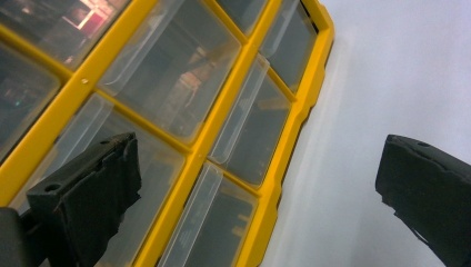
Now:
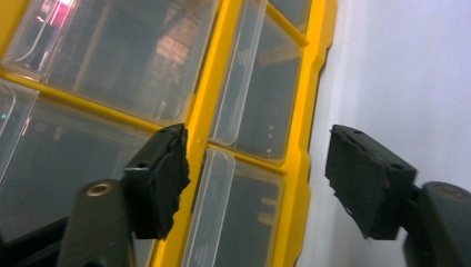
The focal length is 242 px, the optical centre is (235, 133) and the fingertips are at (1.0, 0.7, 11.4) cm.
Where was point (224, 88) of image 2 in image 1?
[226, 122]
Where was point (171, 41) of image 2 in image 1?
[193, 78]
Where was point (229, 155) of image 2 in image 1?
[219, 171]
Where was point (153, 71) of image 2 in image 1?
[172, 96]
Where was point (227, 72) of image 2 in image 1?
[229, 112]
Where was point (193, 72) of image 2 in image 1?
[206, 107]
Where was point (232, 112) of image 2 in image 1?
[228, 140]
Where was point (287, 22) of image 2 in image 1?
[282, 83]
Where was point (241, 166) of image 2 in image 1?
[227, 183]
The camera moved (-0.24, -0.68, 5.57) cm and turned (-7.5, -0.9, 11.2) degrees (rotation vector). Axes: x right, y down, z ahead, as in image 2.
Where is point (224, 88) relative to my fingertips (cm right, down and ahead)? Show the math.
Same point in image 1: (226, 122)
Lens distortion: small
With the camera's turn undone = (226, 122) rotated by (7.5, 0.9, -11.2) degrees = (225, 92)
Disparity in y = 92 - 88 = 4 px, too small to triangulate
Depth ≈ 15.4 cm
Right of the camera = (x - centre x) × depth / focal length = (224 - 235) × 15.4 / 242 = -0.7 cm
Down from the camera = (y - centre y) × depth / focal length = (88 - 133) × 15.4 / 242 = -2.9 cm
Offset = (right, down, depth) - fingertips = (-0.7, -2.9, 15.4) - (1.0, 0.7, 11.4) = (-1.7, -3.6, 4.0) cm
Between the fingers? no
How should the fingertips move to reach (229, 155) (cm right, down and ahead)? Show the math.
Same point in image 1: (219, 171)
Lens distortion: small, but the parallax is too slight for a reliable depth
Depth ≈ 14.9 cm
Right of the camera = (x - centre x) × depth / focal length = (229 - 235) × 14.9 / 242 = -0.4 cm
Down from the camera = (y - centre y) × depth / focal length = (155 - 133) × 14.9 / 242 = 1.4 cm
Offset = (right, down, depth) - fingertips = (-0.4, 1.4, 14.9) - (1.0, 0.7, 11.4) = (-1.4, 0.7, 3.5) cm
Between the fingers? no
